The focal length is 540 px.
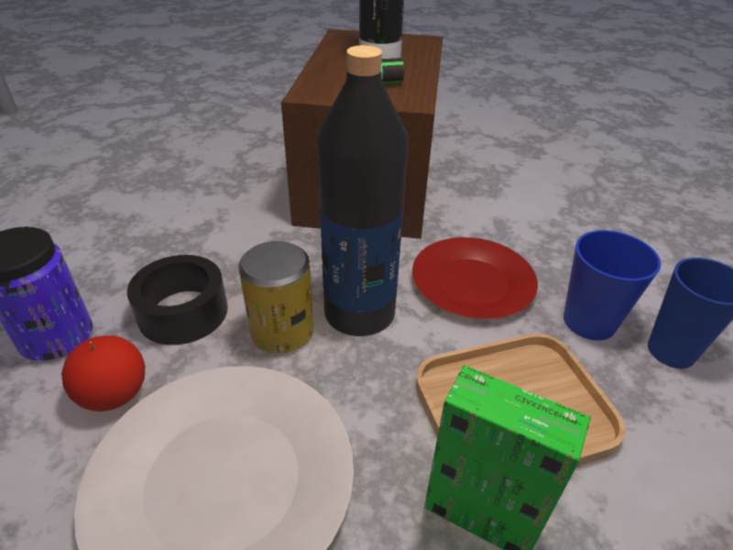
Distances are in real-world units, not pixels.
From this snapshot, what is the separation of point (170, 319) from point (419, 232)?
36.0cm

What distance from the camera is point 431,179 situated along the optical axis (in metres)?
0.91

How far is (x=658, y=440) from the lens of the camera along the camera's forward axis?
533 millimetres

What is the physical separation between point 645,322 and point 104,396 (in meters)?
0.61

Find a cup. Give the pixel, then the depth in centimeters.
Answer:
(602, 291), 57.6 centimeters

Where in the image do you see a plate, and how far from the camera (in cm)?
(475,278), 70.8 cm

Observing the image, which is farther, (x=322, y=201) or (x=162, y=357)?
(x=162, y=357)

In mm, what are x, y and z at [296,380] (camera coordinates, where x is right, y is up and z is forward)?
(-73, -110, 556)

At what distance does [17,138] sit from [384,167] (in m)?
0.83

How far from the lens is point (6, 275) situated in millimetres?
511

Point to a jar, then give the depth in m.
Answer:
(39, 296), 0.537 m

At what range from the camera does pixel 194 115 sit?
3.518ft

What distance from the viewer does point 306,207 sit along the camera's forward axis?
30.30 inches

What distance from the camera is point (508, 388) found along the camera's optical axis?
0.38 meters

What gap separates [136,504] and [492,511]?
30.3cm

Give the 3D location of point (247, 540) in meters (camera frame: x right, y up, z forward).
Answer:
(-0.099, -0.222, 0.448)

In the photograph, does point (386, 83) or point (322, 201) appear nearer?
point (322, 201)

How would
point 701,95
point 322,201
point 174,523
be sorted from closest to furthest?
point 174,523
point 322,201
point 701,95

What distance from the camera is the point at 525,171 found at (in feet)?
3.05

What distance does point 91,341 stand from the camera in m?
0.53
